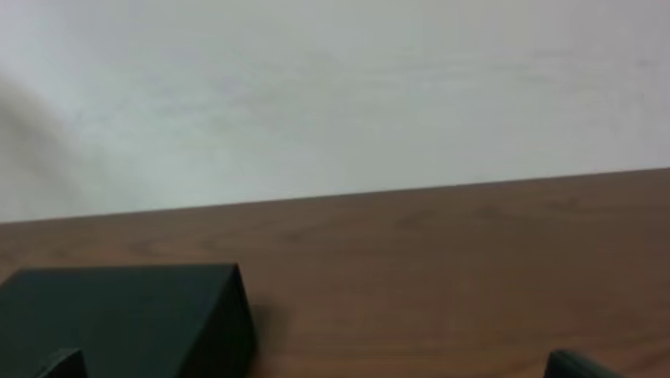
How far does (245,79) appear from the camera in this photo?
589mm

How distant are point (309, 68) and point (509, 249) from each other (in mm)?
308

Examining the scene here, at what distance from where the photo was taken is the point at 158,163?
642 mm

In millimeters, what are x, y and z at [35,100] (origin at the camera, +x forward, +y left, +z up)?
(617, 400, 118)

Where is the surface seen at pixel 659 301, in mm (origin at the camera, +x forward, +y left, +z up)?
(382, -256, -89)

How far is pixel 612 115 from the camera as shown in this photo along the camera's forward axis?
1.904ft

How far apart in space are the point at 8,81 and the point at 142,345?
0.513 meters

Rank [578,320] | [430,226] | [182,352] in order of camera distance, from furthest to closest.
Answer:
[430,226] → [578,320] → [182,352]

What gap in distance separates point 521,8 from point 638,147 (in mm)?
226

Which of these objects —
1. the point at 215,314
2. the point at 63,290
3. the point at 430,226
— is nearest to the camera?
the point at 215,314

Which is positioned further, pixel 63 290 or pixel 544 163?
pixel 544 163

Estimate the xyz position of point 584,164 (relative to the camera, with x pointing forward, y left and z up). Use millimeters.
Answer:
(608, -310, 29)

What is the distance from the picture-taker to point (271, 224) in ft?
1.923

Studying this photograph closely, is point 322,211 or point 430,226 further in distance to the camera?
point 322,211

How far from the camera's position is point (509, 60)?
0.564 metres

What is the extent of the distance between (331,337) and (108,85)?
0.440 m

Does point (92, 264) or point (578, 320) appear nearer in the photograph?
point (578, 320)

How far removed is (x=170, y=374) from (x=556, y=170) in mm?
530

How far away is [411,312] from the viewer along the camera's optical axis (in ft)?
1.325

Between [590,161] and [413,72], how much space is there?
0.817 ft

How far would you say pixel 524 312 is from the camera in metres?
0.388

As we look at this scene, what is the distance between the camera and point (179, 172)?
0.645m

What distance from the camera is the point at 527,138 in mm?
599
